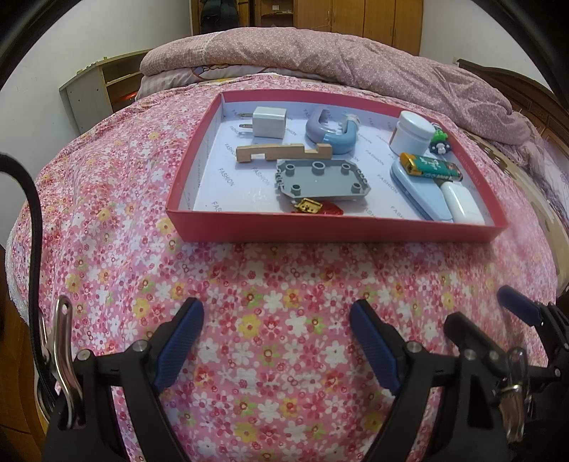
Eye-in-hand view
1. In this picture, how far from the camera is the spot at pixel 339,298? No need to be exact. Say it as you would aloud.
twelve centimetres
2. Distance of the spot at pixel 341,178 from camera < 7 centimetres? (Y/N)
N
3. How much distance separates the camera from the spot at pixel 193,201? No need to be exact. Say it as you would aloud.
fourteen centimetres
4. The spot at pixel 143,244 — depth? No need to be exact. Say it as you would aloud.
thirteen centimetres
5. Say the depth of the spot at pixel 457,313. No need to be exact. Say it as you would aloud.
ten centimetres
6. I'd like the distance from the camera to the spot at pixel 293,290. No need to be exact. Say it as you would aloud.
twelve centimetres
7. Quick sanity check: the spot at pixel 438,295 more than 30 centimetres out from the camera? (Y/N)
N
